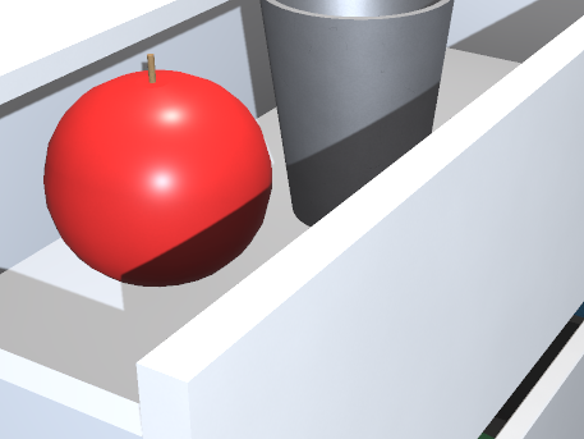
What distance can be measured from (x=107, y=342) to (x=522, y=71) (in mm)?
174

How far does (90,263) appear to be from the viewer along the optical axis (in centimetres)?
43.9

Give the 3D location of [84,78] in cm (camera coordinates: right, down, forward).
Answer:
(-8.1, -5.5, 48.1)

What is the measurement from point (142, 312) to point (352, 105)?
0.356 ft

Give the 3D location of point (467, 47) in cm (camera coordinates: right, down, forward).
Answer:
(9.8, -9.6, 67.0)

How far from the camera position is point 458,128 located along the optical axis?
31.9 centimetres

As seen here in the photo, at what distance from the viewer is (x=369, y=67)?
444 millimetres

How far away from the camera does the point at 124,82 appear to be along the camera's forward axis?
0.437 metres

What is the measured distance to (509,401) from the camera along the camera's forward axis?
759 mm

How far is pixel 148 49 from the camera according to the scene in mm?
509

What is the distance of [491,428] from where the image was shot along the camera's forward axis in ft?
2.497

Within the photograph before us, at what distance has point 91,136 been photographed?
42.0 cm

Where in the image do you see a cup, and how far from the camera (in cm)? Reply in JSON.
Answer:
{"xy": [353, 71], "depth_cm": 44.5}
